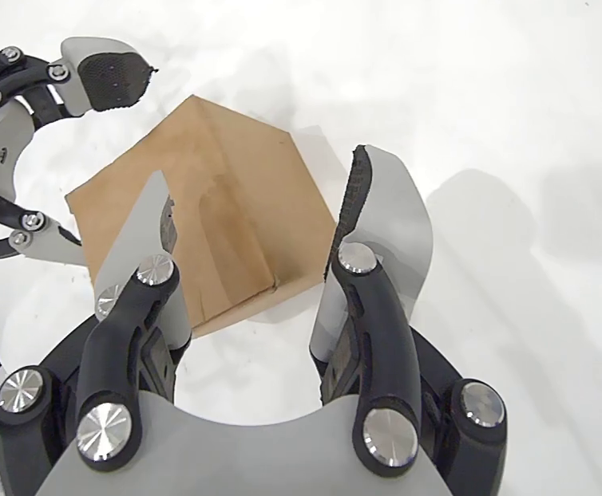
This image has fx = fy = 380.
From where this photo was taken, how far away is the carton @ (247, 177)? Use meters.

0.131 meters

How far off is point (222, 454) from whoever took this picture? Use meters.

0.059 meters

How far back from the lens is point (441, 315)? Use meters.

0.177 meters

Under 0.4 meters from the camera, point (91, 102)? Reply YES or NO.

YES

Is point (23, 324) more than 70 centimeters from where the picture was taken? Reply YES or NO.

NO

